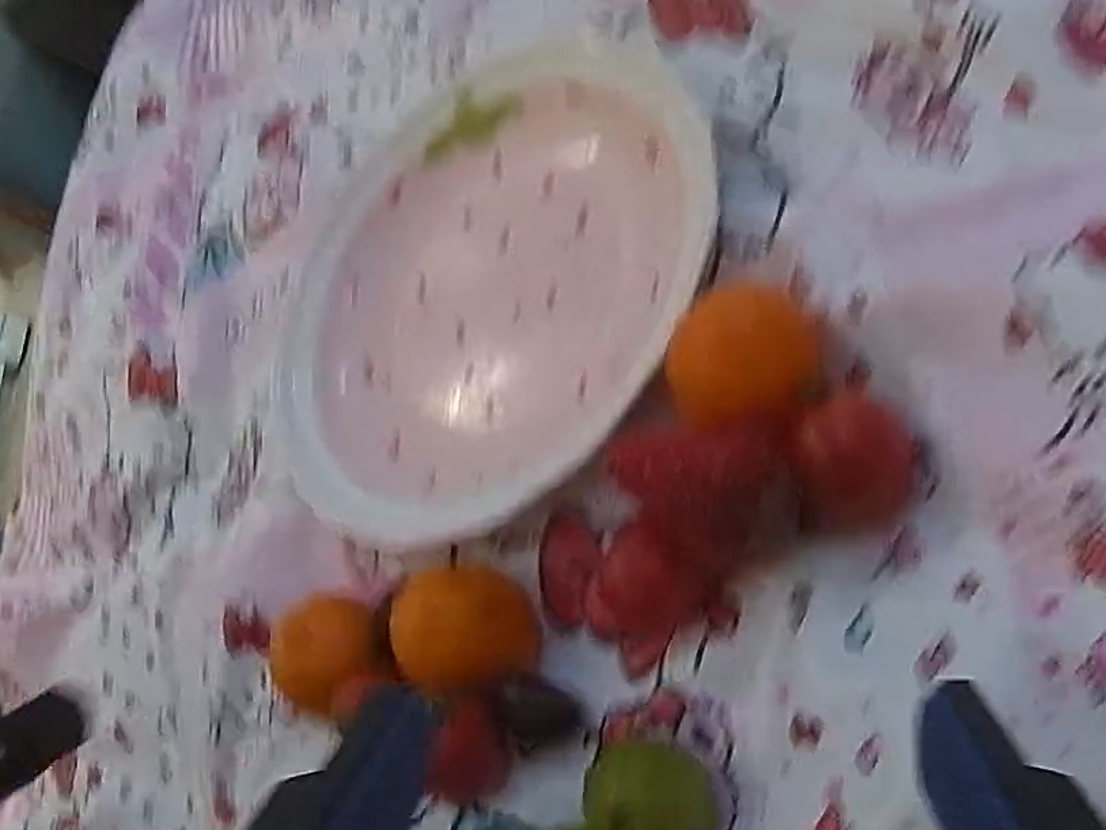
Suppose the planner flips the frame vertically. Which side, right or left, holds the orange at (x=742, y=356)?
right
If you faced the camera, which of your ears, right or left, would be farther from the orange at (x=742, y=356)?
right
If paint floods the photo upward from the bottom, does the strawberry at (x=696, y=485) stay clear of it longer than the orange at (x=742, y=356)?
no
